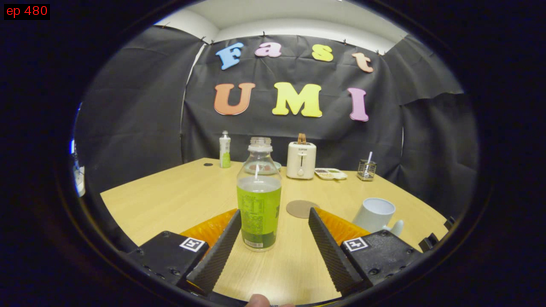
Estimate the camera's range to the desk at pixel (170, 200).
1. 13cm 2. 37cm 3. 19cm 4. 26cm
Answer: 4. 26cm
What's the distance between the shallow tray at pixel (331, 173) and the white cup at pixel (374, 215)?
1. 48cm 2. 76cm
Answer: 1. 48cm
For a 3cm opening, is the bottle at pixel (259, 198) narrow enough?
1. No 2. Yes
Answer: 1. No
